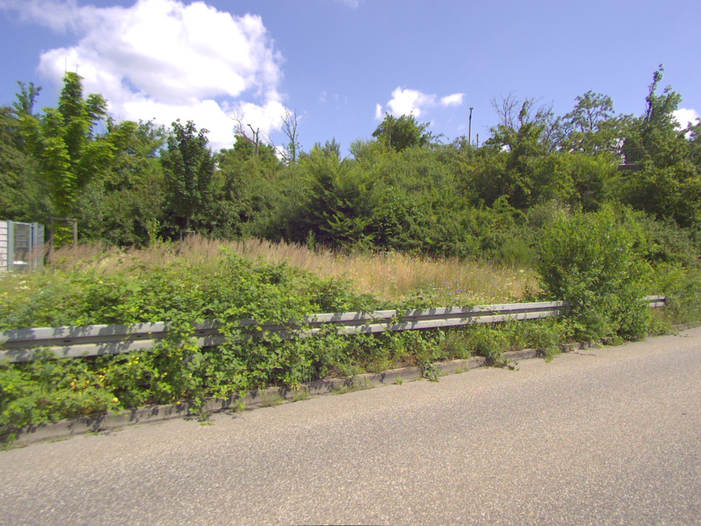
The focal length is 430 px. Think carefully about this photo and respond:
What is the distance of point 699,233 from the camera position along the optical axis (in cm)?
1967

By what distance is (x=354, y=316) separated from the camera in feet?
20.1

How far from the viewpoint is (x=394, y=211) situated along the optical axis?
2124 centimetres

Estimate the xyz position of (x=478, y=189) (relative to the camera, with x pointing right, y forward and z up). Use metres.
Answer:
(7.15, 24.29, 3.93)

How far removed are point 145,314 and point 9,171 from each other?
3333 centimetres

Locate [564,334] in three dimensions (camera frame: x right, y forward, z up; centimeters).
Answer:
(431, 880, -138)

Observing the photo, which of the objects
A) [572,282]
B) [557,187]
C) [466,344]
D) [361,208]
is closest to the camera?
[466,344]

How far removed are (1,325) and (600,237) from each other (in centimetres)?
1086

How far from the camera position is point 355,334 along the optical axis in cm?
587

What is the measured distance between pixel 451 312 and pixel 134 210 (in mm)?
18963

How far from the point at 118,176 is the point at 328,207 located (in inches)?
709

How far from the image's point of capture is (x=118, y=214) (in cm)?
2298

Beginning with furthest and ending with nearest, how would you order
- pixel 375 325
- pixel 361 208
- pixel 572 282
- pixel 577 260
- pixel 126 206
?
1. pixel 126 206
2. pixel 361 208
3. pixel 577 260
4. pixel 572 282
5. pixel 375 325

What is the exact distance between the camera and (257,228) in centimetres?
2174

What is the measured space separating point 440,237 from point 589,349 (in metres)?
12.0

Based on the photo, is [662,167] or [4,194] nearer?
[662,167]

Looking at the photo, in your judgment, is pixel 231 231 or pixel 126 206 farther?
pixel 126 206

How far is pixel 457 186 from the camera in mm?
25728

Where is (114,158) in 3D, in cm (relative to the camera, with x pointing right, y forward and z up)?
(-631, 1140, 267)

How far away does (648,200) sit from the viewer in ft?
76.8

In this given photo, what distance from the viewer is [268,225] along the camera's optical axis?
22449 millimetres

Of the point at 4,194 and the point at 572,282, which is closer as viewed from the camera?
the point at 572,282

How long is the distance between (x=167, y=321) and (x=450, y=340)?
4.38 metres
